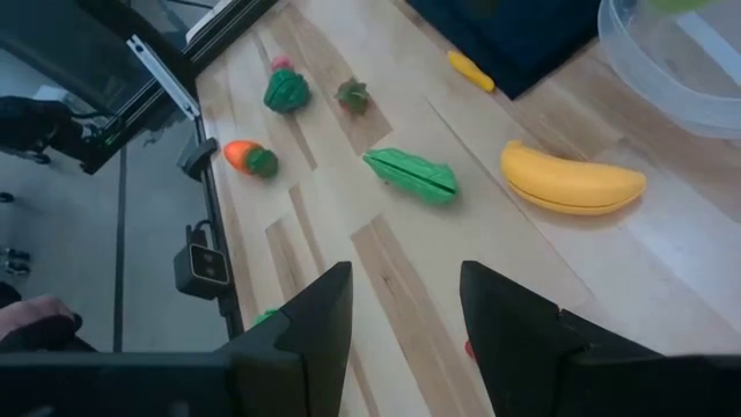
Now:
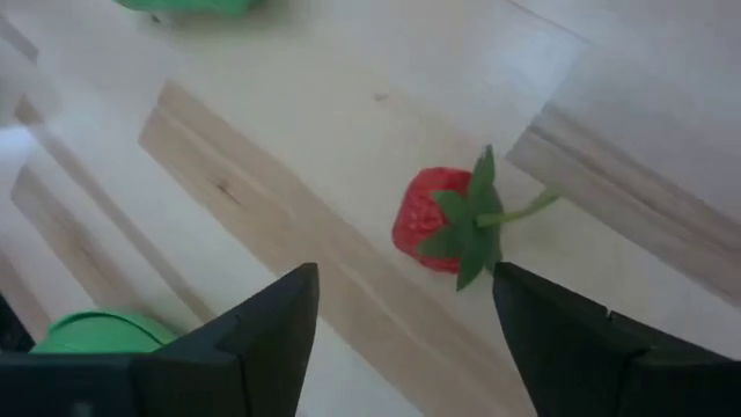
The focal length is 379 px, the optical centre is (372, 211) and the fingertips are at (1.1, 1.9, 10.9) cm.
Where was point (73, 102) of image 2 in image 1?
[324, 199]
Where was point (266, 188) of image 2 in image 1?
[409, 291]
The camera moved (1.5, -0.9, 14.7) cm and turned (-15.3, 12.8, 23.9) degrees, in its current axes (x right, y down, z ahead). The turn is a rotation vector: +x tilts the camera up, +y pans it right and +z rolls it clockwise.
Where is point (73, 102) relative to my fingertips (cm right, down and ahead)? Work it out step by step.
Same point in image 1: (324, 199)
Lens distortion: small
Without the rotation = (324, 199) rotated by (15.3, -12.8, -23.9) degrees = (209, 135)
Shift in x = 209 - 73 = 136 px
Pixels from centre = 209 - 372 = -163 px
Depth = (focal length × move right - pixels from centre × move ahead) / shift = (379 × 1.5 - (-163) × 14.7) / 136 = (568.5 - (-2396.1)) / 136 = 2964.6 / 136 = 21.8 cm
Right of the camera ≈ -17.4 cm
Down from the camera ≈ -6.3 cm
Offset = (right, down, depth) - fingertips = (-17.4, -6.3, 21.8) - (1.1, 1.9, 10.9) = (-18.5, -8.2, 10.9) cm
Would the fingertips close on that exact spot? no
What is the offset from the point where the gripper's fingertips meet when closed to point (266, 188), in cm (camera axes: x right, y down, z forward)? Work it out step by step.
Same point in image 1: (409, 291)
Lens distortion: small
Without the rotation = (409, 291) rotated by (15.3, -12.8, -23.9) degrees = (334, 187)
Shift in x = 334 - 266 = 68 px
Pixels from centre = 334 - 372 = -38 px
Depth = (focal length × move right - pixels from centre × move ahead) / shift = (379 × 1.5 - (-38) × 14.7) / 68 = (568.5 - (-558.6)) / 68 = 1127.1 / 68 = 16.6 cm
Right of the camera = (x - centre x) × depth / focal length = (266 - 372) × 16.6 / 379 = -4.6 cm
Down from the camera = (y - centre y) × depth / focal length = (188 - 211) × 16.6 / 379 = -1.0 cm
Offset = (right, down, depth) - fingertips = (-4.6, -1.0, 16.6) - (1.1, 1.9, 10.9) = (-5.7, -2.9, 5.7) cm
Would the fingertips close on that exact spot? no
